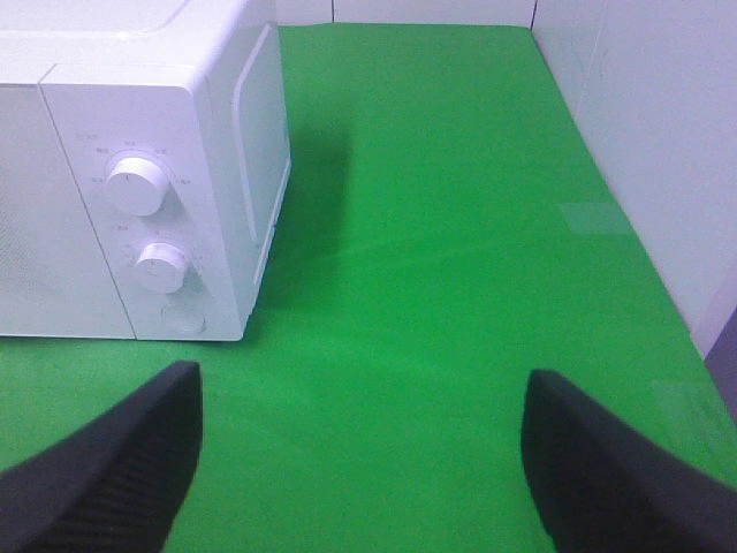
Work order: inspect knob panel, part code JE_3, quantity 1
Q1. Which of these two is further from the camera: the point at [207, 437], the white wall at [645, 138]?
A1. white wall at [645, 138]

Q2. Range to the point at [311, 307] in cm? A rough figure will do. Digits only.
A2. 55

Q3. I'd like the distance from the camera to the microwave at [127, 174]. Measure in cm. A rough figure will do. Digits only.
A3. 37

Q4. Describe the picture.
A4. A white appliance with round knobs stands on a green surface with pale walls around it, and two dark blurry gripper fingers show at the bottom.

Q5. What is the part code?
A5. JE_3

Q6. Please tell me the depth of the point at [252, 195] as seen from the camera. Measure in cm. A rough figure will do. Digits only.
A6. 51

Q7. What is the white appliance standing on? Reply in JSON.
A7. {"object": "white appliance", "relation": "on", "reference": "green surface"}

